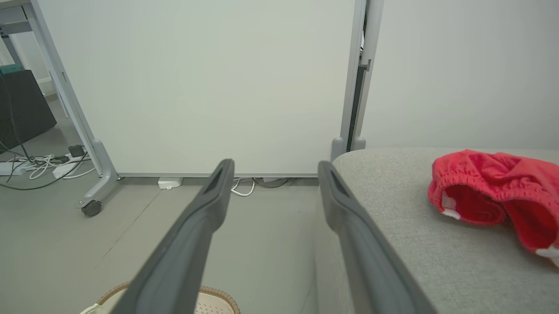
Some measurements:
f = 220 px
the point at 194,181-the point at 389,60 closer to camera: point at 389,60
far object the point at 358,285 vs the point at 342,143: point at 342,143
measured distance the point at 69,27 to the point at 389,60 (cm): 99.0
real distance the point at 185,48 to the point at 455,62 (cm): 80.6
